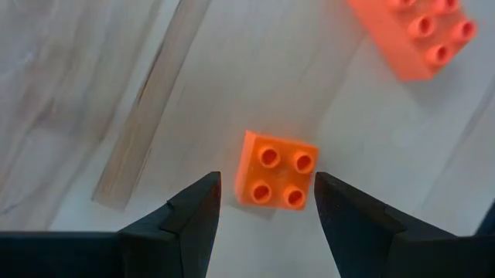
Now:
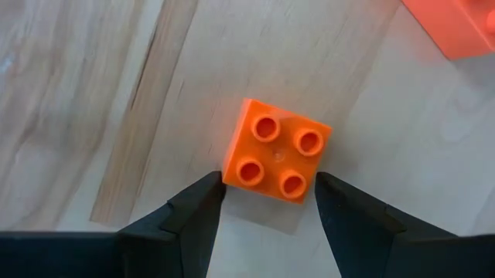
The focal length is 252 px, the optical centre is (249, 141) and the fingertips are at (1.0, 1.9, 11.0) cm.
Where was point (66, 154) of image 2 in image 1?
[74, 142]
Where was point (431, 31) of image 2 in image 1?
[387, 58]
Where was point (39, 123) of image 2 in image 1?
[53, 109]
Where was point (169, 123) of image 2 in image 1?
[170, 121]
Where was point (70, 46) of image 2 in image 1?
[87, 47]
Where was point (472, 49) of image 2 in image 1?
[414, 75]
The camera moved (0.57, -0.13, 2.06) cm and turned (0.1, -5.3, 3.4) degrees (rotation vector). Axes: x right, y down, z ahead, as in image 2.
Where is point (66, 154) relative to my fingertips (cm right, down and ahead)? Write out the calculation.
In image 1: (74, 142)
Lens distortion: small
With the camera's turn undone = (74, 142) rotated by (-0.1, 5.3, -3.4) degrees = (107, 151)
Disparity in x = 107 - 66 = 41 px
Pixels from centre = 107 - 249 = -142 px
Depth = (focal length * move right - pixels from centre * move ahead) / disparity = (252 * 0.57 - (-142) * 2.06) / 41 = (143.64 - (-292.52)) / 41 = 436.16 / 41 = 10.6 cm
Right of the camera = (x - centre x) * depth / focal length = (66 - 249) * 10.6 / 252 = -7.7 cm
Down from the camera = (y - centre y) * depth / focal length = (154 - 141) * 10.6 / 252 = 0.5 cm
From the fingertips = (right, down, depth) - fingertips = (-7.7, 0.5, 10.6) - (1.0, 1.9, 11.0) = (-8.7, -1.4, -0.4) cm
Between the fingers? no
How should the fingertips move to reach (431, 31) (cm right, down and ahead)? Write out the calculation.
In image 1: (387, 58)
Lens distortion: small
With the camera's turn undone = (387, 58) rotated by (-0.1, 5.3, -3.4) degrees = (413, 45)
Disparity in x = 413 - 431 = -18 px
Pixels from centre = 413 - 249 = 164 px
Depth = (focal length * move right - pixels from centre * move ahead) / disparity = (252 * 0.57 - 164 * 2.06) / (-18) = (143.64 - 337.84) / (-18) = -194.2 / (-18) = 10.8 cm
Right of the camera = (x - centre x) * depth / focal length = (431 - 249) * 10.8 / 252 = 7.8 cm
Down from the camera = (y - centre y) * depth / focal length = (31 - 141) * 10.8 / 252 = -4.7 cm
From the fingertips = (right, down, depth) - fingertips = (7.8, -4.7, 10.8) - (1.0, 1.9, 11.0) = (6.8, -6.6, -0.2) cm
Between the fingers? no
